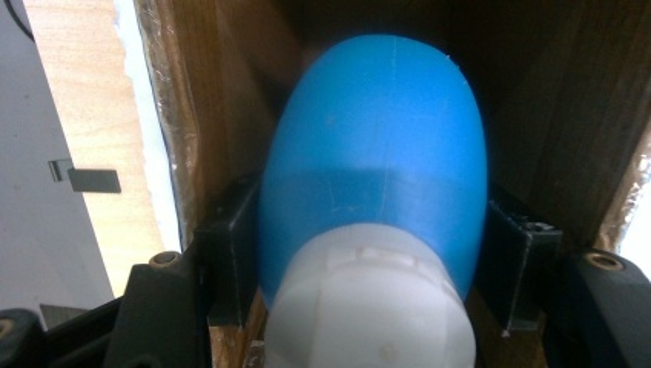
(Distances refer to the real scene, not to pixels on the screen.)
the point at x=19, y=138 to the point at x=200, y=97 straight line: 1340 mm
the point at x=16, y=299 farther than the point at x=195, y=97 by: 1231 mm
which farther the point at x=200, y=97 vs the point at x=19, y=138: the point at x=19, y=138
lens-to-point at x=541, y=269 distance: 69 mm
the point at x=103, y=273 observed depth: 1221 mm
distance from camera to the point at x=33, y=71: 950 mm
